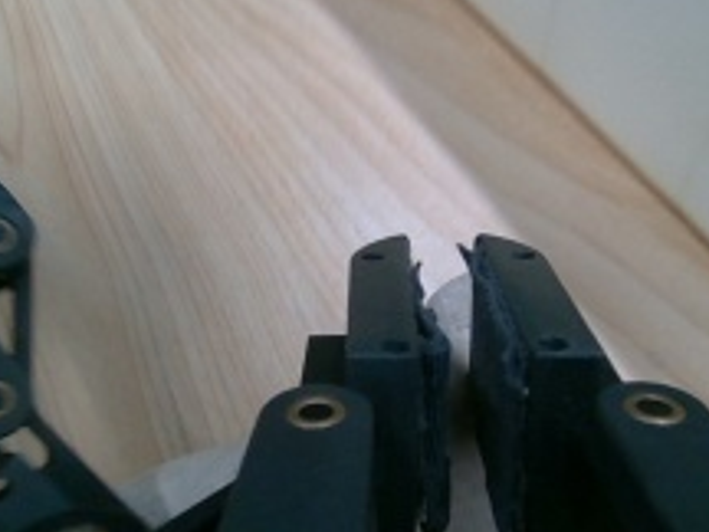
i need the depth for point 254,333
=> 0.165 m or so.
i need the depth for point 438,18
=> 0.230 m or so.
i need the depth for point 631,399
=> 0.068 m or so.
i need the depth for point 274,113
=> 0.206 m or so.
i need the depth for point 418,8
=> 0.233 m or so.
i need the depth for point 4,274
=> 0.099 m or so.
does the camera sit more than 0.2 m from point 21,313
True or false?
=> False
